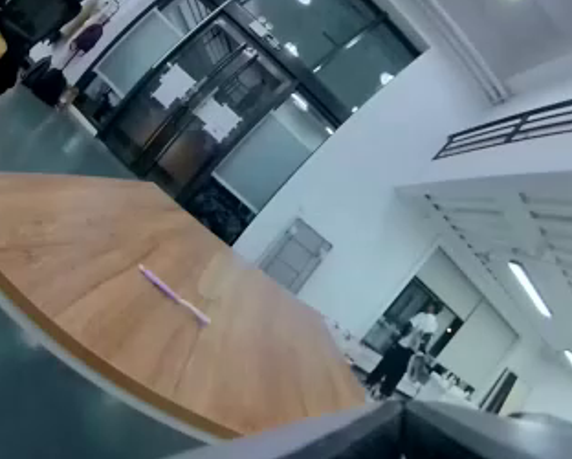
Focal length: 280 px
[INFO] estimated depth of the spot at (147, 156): 3.64 m
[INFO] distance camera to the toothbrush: 0.56 m
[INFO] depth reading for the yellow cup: Can't see any yellow cup
